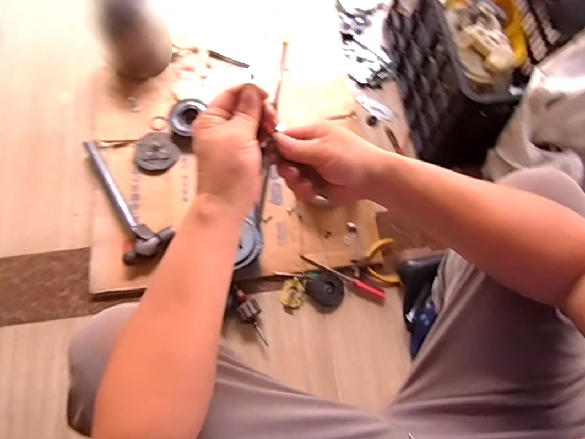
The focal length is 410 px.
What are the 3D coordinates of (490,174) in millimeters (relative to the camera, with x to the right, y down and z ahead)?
(400, -92, 831)

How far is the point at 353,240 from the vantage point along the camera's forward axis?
914 mm

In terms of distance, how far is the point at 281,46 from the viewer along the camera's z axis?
109.3cm

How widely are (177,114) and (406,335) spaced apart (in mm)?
726

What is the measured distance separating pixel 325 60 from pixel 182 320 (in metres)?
0.92

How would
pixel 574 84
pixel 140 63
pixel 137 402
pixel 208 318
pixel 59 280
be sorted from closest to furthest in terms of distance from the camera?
pixel 137 402 < pixel 208 318 < pixel 574 84 < pixel 59 280 < pixel 140 63

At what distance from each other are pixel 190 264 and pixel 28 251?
742mm

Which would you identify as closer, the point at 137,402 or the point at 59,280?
the point at 137,402

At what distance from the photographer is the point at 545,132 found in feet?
2.70

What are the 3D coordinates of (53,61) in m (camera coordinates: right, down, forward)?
(-0.667, -0.441, 1.148)

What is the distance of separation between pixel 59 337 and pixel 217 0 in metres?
1.05

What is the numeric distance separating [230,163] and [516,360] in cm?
38.5

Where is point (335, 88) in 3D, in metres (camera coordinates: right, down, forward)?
(0.113, -0.341, 1.072)

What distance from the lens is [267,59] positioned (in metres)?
1.08

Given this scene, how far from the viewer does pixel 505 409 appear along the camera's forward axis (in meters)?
0.45

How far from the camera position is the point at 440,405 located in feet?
1.54

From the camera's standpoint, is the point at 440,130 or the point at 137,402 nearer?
the point at 137,402

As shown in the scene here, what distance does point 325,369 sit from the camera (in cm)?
83.3

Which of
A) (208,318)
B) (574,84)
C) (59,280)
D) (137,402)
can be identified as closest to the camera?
(137,402)

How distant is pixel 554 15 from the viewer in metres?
1.04

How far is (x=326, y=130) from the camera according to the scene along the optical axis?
1.413ft

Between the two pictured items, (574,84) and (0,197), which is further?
(0,197)

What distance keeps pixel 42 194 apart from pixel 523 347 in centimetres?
99.3
